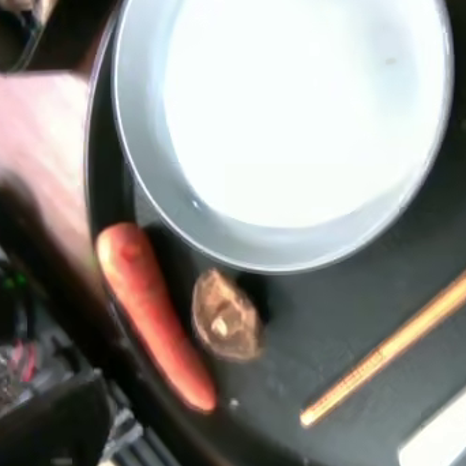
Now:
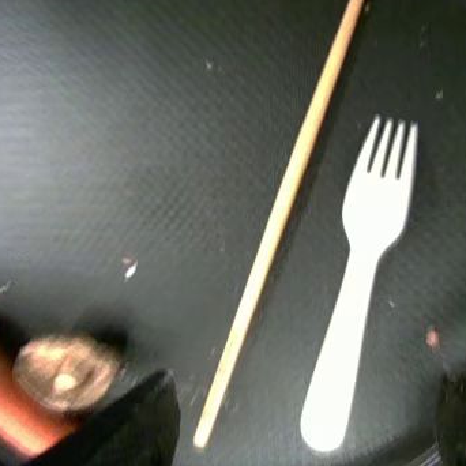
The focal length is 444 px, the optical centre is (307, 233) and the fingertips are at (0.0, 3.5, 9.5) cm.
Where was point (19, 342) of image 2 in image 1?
[186, 274]
